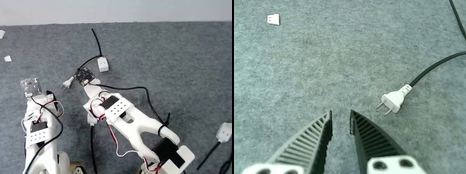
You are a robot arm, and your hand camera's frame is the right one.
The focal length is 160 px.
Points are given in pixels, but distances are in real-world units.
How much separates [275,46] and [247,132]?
132 mm

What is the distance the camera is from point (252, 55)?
0.241 meters

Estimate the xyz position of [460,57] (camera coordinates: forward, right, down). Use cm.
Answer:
(24.3, 16.5, -4.4)

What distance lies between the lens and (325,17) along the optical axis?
0.288 metres

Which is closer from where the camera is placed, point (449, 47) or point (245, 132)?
point (245, 132)

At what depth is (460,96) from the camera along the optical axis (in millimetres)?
208

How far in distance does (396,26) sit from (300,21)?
0.538 feet

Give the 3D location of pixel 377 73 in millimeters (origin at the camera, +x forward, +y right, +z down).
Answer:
(226, 39, -19)

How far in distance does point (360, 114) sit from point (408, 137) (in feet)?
0.286

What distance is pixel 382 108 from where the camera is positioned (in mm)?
198

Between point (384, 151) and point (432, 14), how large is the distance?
0.968 feet

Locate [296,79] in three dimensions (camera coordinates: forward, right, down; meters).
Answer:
(0.219, -0.071, -0.010)

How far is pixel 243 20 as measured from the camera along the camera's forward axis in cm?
28.2

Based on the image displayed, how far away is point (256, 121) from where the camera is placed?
0.188m

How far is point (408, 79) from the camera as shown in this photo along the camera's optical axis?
0.722 ft

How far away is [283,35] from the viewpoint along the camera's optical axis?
26.3cm

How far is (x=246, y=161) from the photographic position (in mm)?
166

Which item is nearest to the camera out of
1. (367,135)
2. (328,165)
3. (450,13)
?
(367,135)

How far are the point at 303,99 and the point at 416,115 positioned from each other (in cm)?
13.8

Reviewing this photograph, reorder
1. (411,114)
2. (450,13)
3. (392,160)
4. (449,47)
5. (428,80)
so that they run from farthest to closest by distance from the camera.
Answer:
(450,13), (449,47), (428,80), (411,114), (392,160)

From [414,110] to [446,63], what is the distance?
3.80 inches

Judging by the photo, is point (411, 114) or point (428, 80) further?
point (428, 80)

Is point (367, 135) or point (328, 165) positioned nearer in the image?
point (367, 135)
